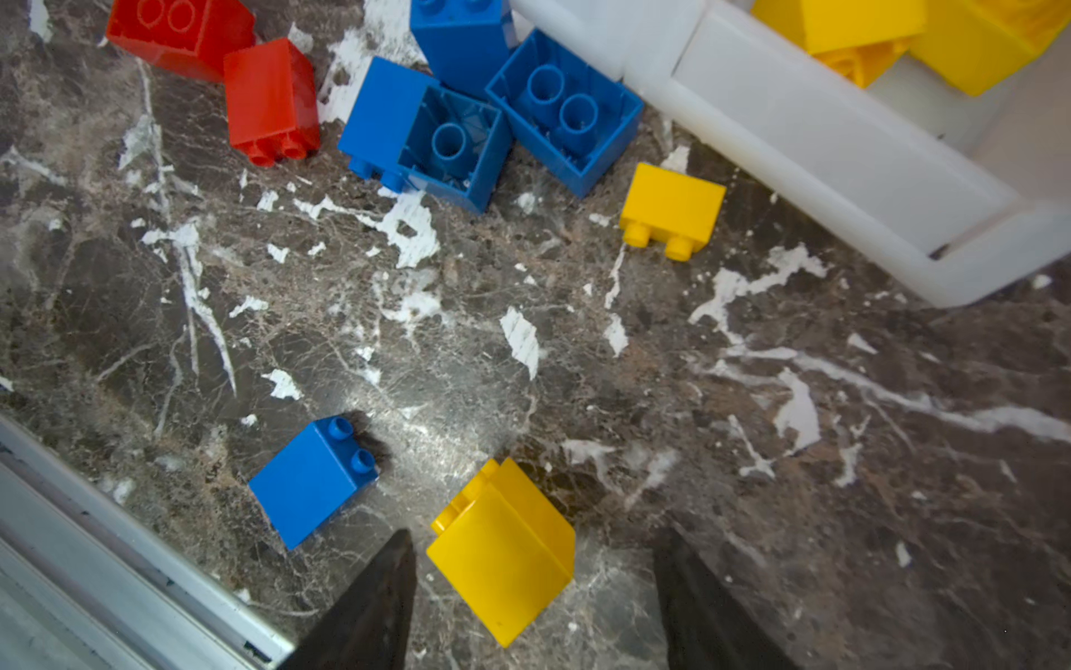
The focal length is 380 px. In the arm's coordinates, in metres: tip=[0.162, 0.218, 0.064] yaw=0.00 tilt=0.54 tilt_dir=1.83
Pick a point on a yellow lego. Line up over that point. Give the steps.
Yellow lego: pixel (503, 550)
Spot straight below the gripper: (550, 477)
Gap right in the image ~ -0.012 m
Gap up in the image ~ -0.013 m
Image right, in the arm's axes = (cos(yaw), sin(yaw)) = (cos(0.00), sin(0.00)) = (1.000, 0.000)
Image up, in the arm's axes = (-sin(yaw), cos(yaw)) = (0.000, 1.000)
Move = gap right * image right + gap up * image up = -0.012 * (1.000, 0.000) + (-0.013) * (0.000, 1.000) = (-0.012, -0.013) m
Goal = tip + move = (0.162, 0.218) + (-0.012, -0.013) = (0.150, 0.205) m
Length of the move = sqrt((-0.012)**2 + (-0.013)**2) = 0.018 m
Lined up already (within 0.02 m)? 0.018 < 0.02, so yes
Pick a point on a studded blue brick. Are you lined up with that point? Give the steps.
Studded blue brick: pixel (321, 468)
Spot straight below the gripper: (550, 477)
Gap right in the image ~ -0.089 m
Gap up in the image ~ 0.005 m
Image right, in the arm's axes = (cos(yaw), sin(yaw)) = (cos(0.00), sin(0.00)) = (1.000, 0.000)
Image up, in the arm's axes = (-sin(yaw), cos(yaw)) = (0.000, 1.000)
Move = gap right * image right + gap up * image up = -0.089 * (1.000, 0.000) + 0.005 * (0.000, 1.000) = (-0.089, 0.005) m
Goal = tip + move = (0.162, 0.218) + (-0.089, 0.005) = (0.073, 0.223) m
Length of the move = sqrt((-0.089)**2 + 0.005**2) = 0.089 m
Lined up (within 0.02 m)? 0.089 >= 0.02, so no
